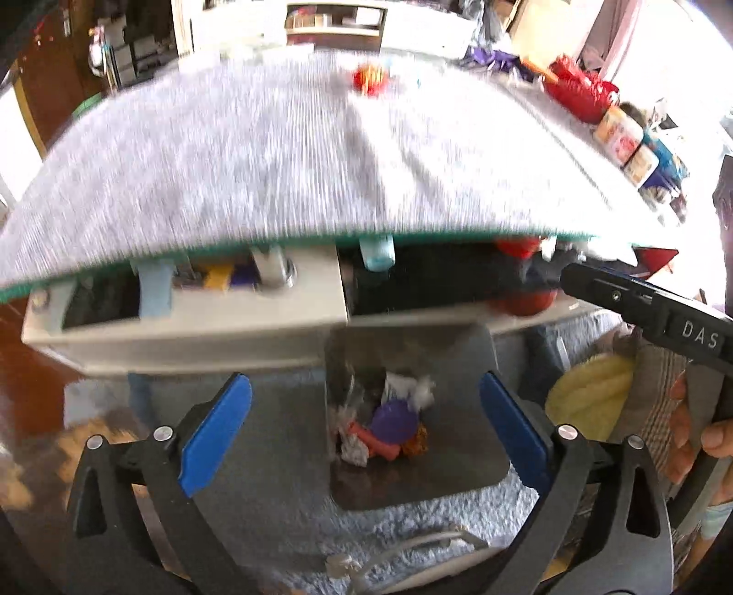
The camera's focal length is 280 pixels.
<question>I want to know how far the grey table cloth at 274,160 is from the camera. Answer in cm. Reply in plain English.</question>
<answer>I'd say 17.4cm.</answer>
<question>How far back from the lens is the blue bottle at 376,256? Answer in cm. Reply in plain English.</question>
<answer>About 32.4cm.</answer>
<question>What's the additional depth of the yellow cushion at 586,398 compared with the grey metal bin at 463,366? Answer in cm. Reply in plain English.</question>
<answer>The gap is 6.8cm.</answer>
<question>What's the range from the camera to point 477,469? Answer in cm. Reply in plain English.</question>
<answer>Close to 23.9cm.</answer>
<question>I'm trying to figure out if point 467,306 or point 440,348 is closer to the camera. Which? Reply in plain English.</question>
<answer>Point 440,348 is nearer the lens.</answer>
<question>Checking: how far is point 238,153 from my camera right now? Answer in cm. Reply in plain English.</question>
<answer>Depth: 17.4cm.</answer>
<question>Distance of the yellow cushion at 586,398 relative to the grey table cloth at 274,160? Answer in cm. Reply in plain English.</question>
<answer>It comes to 55.6cm.</answer>
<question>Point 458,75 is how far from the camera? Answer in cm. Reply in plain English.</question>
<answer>35.1cm from the camera.</answer>
